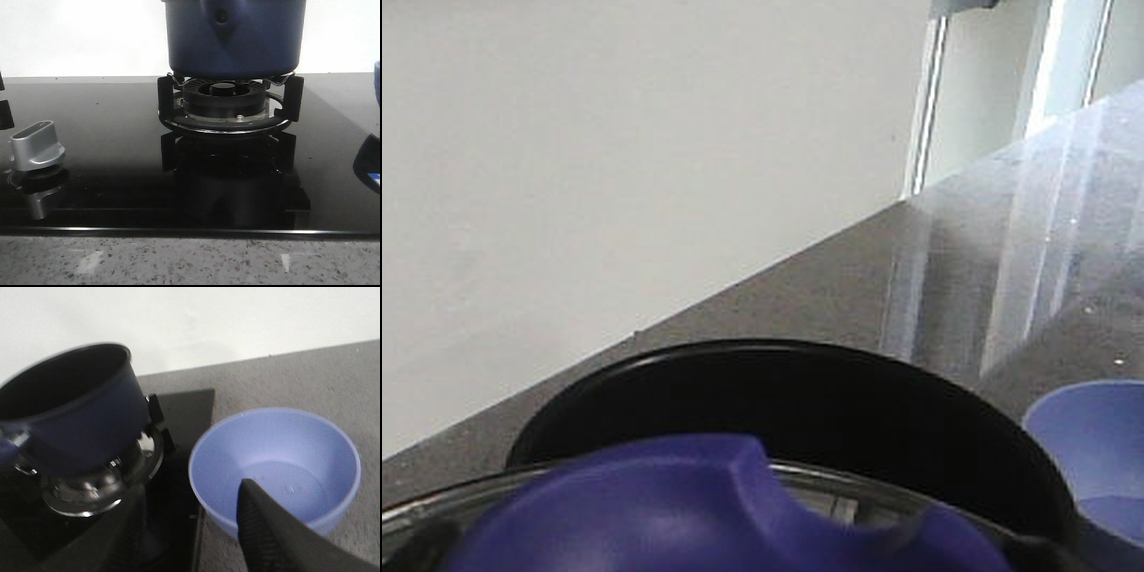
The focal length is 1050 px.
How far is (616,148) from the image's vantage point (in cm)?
59.5

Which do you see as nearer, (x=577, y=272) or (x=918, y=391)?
(x=918, y=391)

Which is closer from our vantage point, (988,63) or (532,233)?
(532,233)

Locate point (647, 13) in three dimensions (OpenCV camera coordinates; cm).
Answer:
(-6.3, -15.0, 58.1)

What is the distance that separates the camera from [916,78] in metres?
0.880

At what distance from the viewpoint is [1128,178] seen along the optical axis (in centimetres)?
102.4

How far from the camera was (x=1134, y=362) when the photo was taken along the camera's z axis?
0.700 meters

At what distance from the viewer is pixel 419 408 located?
21.04 inches

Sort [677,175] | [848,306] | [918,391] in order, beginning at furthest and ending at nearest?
1. [848,306]
2. [677,175]
3. [918,391]

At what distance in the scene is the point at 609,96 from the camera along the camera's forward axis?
0.576 m

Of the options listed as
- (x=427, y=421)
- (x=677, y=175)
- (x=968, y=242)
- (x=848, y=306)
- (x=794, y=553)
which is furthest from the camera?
(x=968, y=242)

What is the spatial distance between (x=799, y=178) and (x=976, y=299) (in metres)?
0.156

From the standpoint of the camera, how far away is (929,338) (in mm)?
702

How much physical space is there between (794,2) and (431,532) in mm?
634

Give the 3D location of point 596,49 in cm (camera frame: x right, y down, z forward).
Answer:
(-8.8, -12.5, 55.7)

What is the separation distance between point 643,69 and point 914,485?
0.313 m

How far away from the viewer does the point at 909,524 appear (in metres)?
0.099

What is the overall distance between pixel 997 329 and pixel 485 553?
655mm

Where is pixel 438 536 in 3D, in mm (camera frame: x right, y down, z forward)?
(-31, 24, 99)

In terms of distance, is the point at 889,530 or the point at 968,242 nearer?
the point at 889,530

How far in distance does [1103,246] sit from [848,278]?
237mm

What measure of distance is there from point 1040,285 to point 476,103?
45.9 cm

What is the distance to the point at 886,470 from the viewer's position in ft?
1.280
